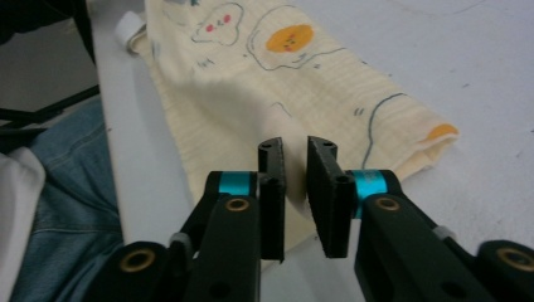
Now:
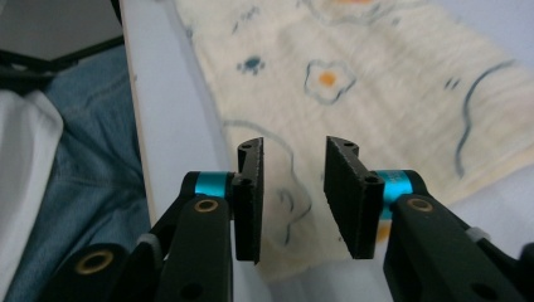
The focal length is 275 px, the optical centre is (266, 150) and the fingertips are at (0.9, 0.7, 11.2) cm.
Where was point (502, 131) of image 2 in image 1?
[391, 146]
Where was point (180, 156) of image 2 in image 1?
[149, 195]
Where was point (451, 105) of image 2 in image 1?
[359, 128]
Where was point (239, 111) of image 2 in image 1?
[198, 151]
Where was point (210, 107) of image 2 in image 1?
[173, 150]
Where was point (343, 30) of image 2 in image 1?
[279, 76]
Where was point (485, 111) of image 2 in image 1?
[381, 131]
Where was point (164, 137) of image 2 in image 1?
[135, 179]
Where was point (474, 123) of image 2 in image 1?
[374, 141]
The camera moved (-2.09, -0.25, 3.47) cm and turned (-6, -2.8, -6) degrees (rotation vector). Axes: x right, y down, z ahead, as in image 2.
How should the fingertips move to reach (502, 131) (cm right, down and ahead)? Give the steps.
Same point in image 1: (391, 146)
Lens distortion: small
Corrected for the turn = (391, 146) rotated by (6, 2.8, 6) degrees = (409, 131)
Disparity in x = 409 - 502 = -93 px
Pixels from centre = 409 - 266 = 143 px
Depth = (focal length · move right - pixels from centre · move ahead) / disparity = (275 · (-2.09) - 143 · 3.47) / (-93) = (-574.75 - 496.21) / (-93) = -1070.96 / (-93) = 11.5 cm
Right of the camera = (x - centre x) · depth / focal length = (502 - 266) · 11.5 / 275 = 9.9 cm
Down from the camera = (y - centre y) · depth / focal length = (131 - 150) · 11.5 / 275 = -0.8 cm
Offset = (right, down, depth) - fingertips = (9.9, -0.8, 11.5) - (0.9, 0.7, 11.2) = (9.0, -1.5, 0.3) cm
Between the fingers? no
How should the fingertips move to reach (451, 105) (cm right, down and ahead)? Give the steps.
Same point in image 1: (359, 128)
Lens distortion: small
Corrected for the turn = (359, 128) rotated by (6, 2.8, 6) degrees = (379, 109)
Disparity in x = 379 - 451 = -72 px
Pixels from centre = 379 - 266 = 113 px
Depth = (focal length · move right - pixels from centre · move ahead) / disparity = (275 · (-2.09) - 113 · 3.47) / (-72) = (-574.75 - 392.11) / (-72) = -966.86 / (-72) = 13.4 cm
Right of the camera = (x - centre x) · depth / focal length = (451 - 266) · 13.4 / 275 = 9.0 cm
Down from the camera = (y - centre y) · depth / focal length = (105 - 150) · 13.4 / 275 = -2.2 cm
Offset = (right, down, depth) - fingertips = (9.0, -2.2, 13.4) - (0.9, 0.7, 11.2) = (8.1, -2.9, 2.2) cm
Between the fingers? no
